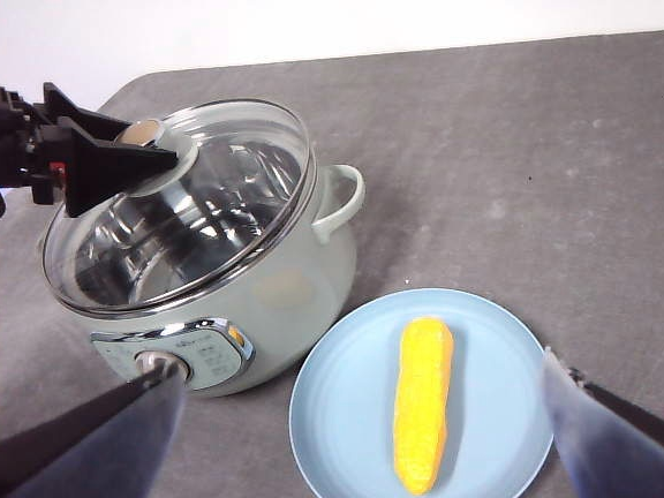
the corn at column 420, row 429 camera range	0.356 meters
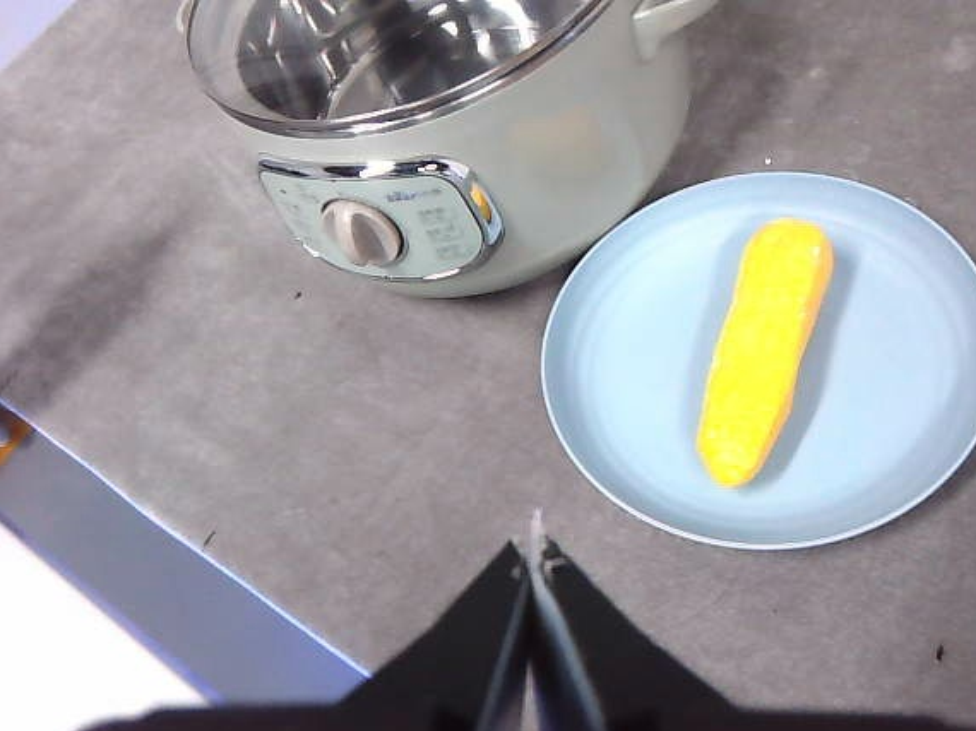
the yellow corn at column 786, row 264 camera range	0.350 meters
